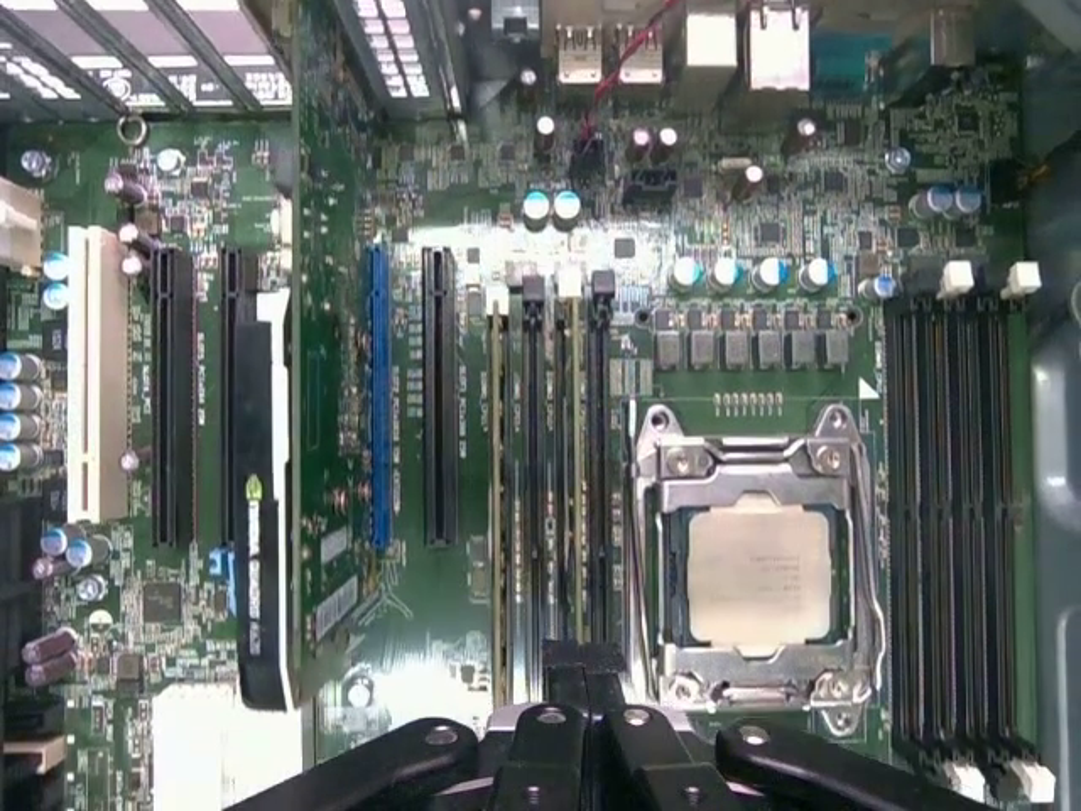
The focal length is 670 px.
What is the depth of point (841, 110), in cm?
21.2
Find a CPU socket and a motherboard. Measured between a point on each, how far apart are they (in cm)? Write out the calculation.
CPU socket: pixel (764, 617), depth ≈ 20.1 cm
Motherboard: pixel (384, 406), depth ≈ 20.4 cm
Gap in the image plane ≈ 13.1 cm
Depth gap = 20.4 − 20.1 = 0.3 cm
Distance = √(gap in the image plane² + depth gap²) = √(13.1² + 0.3²) = 13.1 cm
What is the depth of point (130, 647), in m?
0.204
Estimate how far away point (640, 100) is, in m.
0.205
